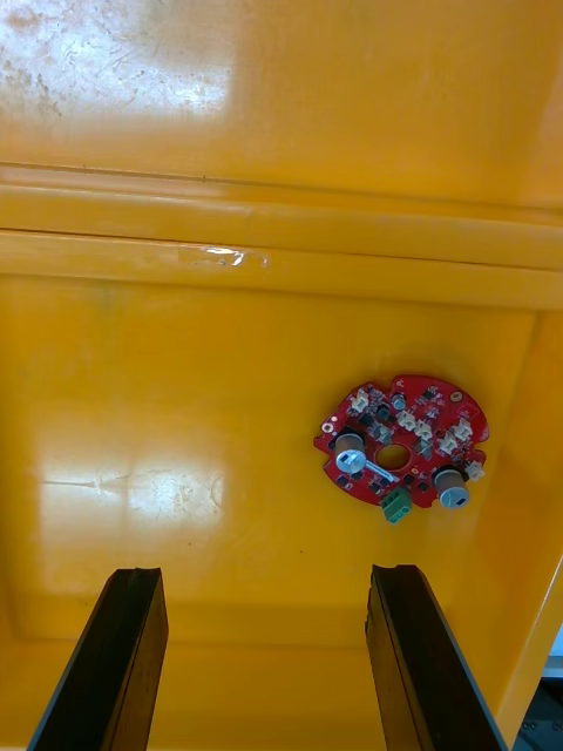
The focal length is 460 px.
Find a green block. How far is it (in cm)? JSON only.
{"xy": [395, 505], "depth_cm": 26.3}
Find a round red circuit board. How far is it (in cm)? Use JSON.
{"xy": [433, 424], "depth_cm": 24.5}
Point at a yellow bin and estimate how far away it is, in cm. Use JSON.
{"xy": [188, 251], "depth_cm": 15.9}
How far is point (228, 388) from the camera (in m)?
0.248
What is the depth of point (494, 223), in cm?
15.7
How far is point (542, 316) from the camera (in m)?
0.236
